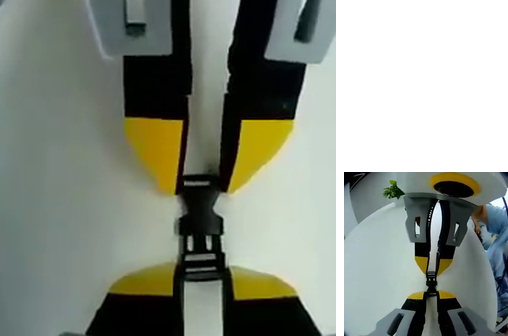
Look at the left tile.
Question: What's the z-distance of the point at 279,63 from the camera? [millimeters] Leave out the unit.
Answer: 82

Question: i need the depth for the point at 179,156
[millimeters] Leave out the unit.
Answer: 112

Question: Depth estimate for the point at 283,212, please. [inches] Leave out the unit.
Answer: 5.3

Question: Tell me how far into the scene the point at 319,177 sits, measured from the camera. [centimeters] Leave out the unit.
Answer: 13.7

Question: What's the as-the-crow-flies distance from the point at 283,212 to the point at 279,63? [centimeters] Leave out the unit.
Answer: 7.8

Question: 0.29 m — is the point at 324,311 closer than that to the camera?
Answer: Yes

